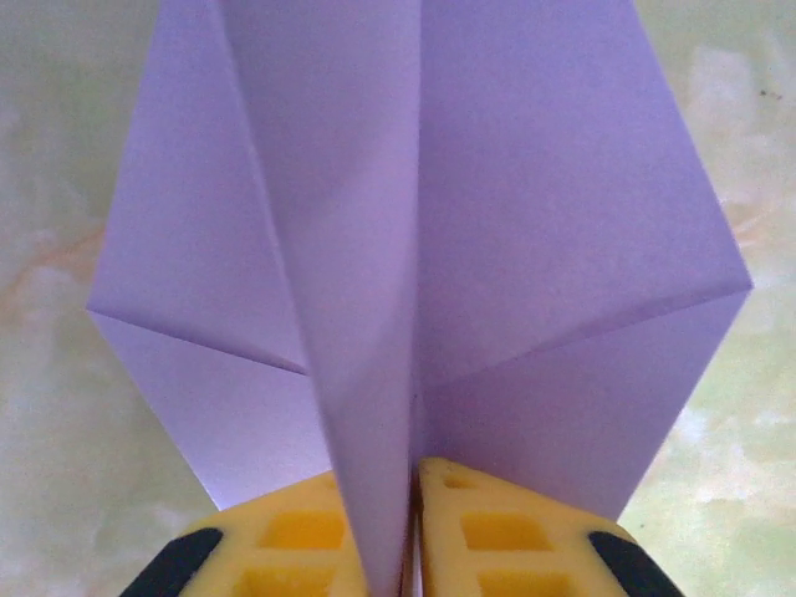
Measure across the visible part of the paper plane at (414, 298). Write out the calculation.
Real span ~ 12.3 cm
Opposite edges: (90, 298), (744, 298)
Span in pixels = 744 - 90 = 654 px
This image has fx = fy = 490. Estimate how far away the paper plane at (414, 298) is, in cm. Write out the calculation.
Distance from the camera = focal length * real span / span in pixels = 490 * 12.3 / 654 = 9.2 cm
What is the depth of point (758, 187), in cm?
9.5
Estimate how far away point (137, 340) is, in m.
0.086
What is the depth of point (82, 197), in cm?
8.0
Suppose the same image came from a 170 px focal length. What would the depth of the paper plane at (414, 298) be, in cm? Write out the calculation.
Distance from the camera = focal length * real span / span in pixels = 170 * 12.3 / 654 = 3.2 cm
